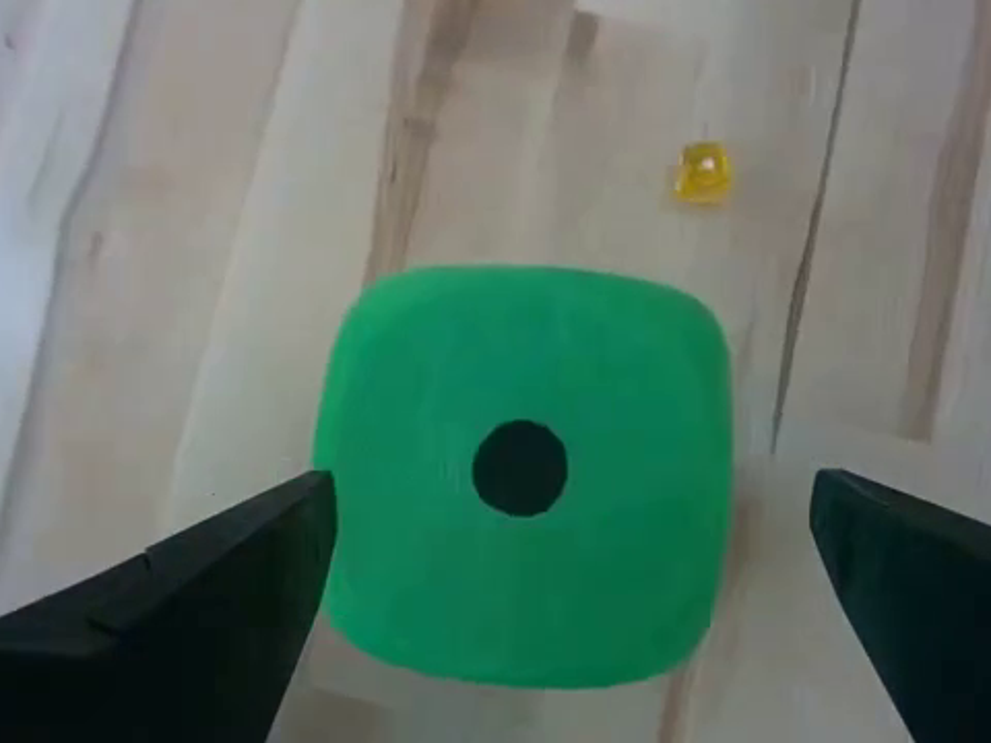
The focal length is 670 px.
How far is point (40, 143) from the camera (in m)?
0.216
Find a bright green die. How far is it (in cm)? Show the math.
Pixel: (523, 436)
Edge pixels: (516, 683), (528, 268)
Size in pixels = √((528 − 516)² + (683 − 268)²) = 415 px
True size ≈ 7.6 cm
Distance from the camera = focal length × true size / size in pixels = 670 × 7.6 / 415 = 12.3 cm
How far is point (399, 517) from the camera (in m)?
0.122
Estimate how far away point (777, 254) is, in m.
0.201
